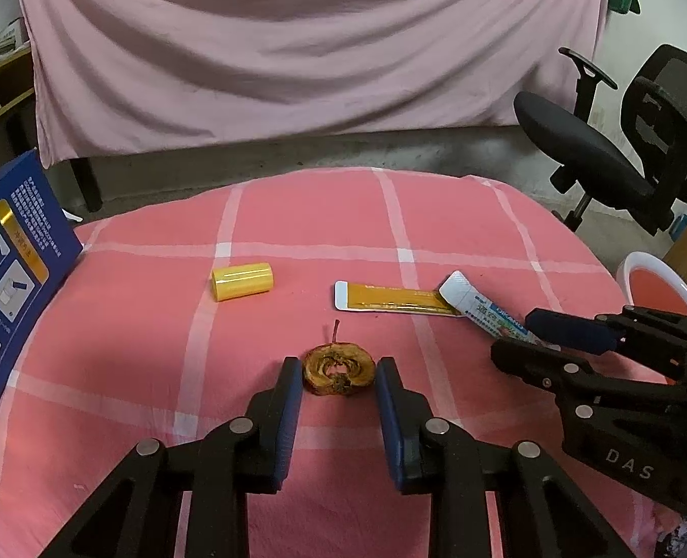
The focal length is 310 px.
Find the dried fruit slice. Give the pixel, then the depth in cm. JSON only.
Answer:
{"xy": [339, 376], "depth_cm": 11.9}

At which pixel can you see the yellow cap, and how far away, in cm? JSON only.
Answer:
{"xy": [243, 281], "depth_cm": 14.3}

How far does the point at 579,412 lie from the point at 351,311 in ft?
0.372

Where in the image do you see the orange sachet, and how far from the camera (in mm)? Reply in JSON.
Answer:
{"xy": [393, 297], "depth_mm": 157}

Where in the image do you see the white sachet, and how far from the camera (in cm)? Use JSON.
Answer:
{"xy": [484, 312], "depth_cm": 15.8}

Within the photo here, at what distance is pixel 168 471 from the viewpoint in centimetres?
5.8

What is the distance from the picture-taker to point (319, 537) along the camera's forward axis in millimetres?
77

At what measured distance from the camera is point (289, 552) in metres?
0.072

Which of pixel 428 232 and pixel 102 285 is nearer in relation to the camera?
pixel 102 285

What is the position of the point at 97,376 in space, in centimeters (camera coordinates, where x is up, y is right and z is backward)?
(-4.2, -10.9, -10.1)

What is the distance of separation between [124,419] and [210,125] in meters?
0.872

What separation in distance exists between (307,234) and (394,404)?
0.394 ft

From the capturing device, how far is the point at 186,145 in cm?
76.7

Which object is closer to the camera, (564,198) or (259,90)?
(259,90)

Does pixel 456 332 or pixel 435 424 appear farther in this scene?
pixel 456 332

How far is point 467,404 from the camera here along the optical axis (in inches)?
4.77

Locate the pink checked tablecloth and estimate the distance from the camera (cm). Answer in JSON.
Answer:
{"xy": [461, 220], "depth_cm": 21.0}

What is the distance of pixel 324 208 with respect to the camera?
200 mm

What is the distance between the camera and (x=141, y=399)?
0.327 feet

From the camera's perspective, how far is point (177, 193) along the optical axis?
3.211 feet

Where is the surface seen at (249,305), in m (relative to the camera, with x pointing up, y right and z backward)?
(-0.012, -0.045, -0.143)

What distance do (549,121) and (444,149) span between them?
1.715ft
